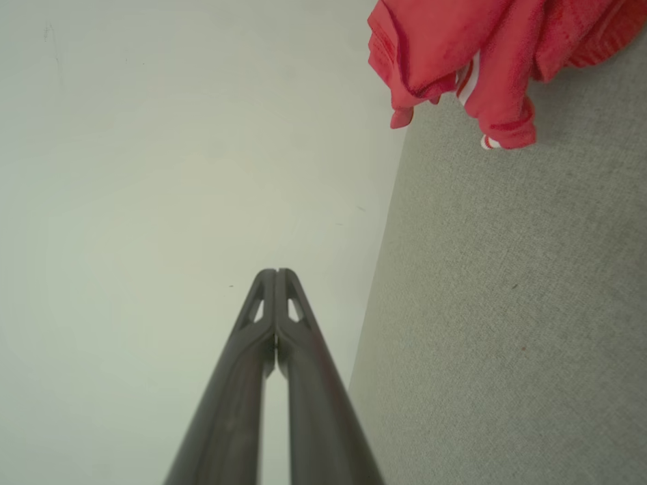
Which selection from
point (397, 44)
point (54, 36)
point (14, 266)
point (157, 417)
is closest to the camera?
point (397, 44)

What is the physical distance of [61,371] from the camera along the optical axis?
656 mm

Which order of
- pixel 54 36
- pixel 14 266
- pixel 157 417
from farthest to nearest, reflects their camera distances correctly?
pixel 157 417
pixel 14 266
pixel 54 36

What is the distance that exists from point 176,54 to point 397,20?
388 millimetres

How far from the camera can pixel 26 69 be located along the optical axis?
0.46 metres

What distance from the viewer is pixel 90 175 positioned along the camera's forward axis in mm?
532

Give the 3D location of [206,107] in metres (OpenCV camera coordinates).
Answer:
(-0.181, -0.208, 0.517)

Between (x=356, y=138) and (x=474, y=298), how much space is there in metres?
0.38

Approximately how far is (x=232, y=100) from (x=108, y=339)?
53.4 cm

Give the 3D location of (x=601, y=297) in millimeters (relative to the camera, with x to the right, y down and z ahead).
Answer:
(120, 24, 153)

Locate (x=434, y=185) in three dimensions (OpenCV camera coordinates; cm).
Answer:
(9.7, -5.0, 31.2)

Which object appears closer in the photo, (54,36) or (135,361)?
(54,36)

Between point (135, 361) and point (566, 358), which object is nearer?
point (566, 358)

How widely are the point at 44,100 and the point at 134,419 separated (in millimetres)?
687

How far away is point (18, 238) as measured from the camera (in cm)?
55.2

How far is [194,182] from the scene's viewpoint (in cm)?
55.6

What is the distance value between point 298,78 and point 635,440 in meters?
0.52

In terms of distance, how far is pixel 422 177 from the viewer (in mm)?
343

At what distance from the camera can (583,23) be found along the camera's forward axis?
135 millimetres

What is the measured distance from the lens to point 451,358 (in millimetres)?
262

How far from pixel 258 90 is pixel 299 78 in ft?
0.21

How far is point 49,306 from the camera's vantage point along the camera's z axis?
1.972 ft

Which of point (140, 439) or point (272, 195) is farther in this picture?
point (140, 439)
